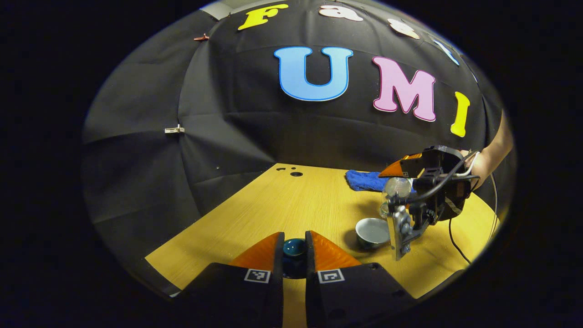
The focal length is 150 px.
How far back from the lens is the surface at (253,172)?
A. 111.0cm
B. 76.0cm
Answer:
B.
Which one is less deep in the scene, the wooden table located at (282,205) or the surface at (319,111)?
A. the surface at (319,111)
B. the wooden table located at (282,205)
Answer:
B.
Give me the depth of the dark teal teacup lid located at (294,248).
A. 18.6cm
B. 11.0cm
C. 31.5cm
Answer:
B.
What is the Euclidean distance between the surface at (248,85) and the wooden table located at (282,205)?
A. 112.2cm
B. 59.3cm
C. 31.3cm
Answer:
B.
